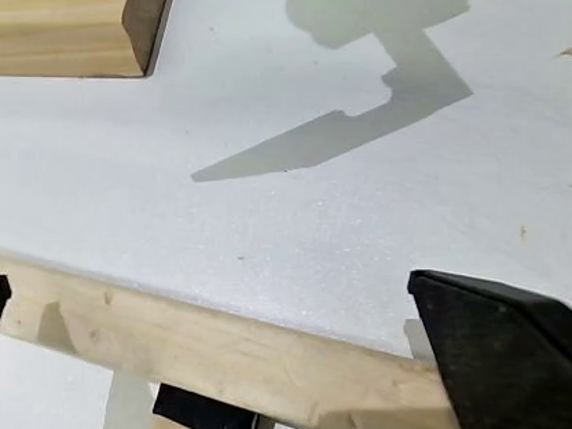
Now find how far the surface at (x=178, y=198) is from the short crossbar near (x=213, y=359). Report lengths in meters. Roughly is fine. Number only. 0.07
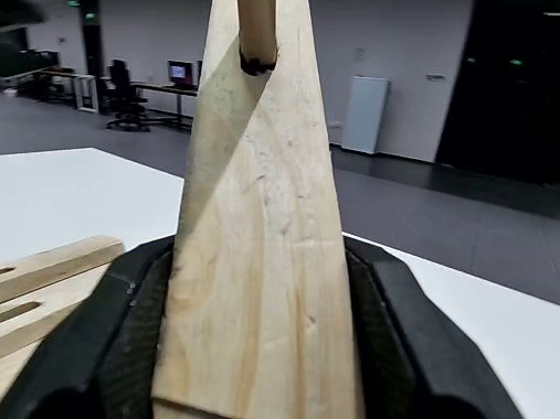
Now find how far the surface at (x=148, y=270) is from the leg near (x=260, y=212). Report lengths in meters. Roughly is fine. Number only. 0.03
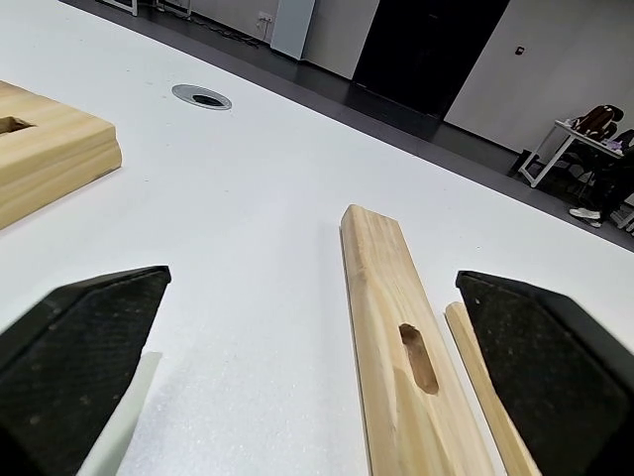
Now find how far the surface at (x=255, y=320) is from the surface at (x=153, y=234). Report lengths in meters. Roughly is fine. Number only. 0.07
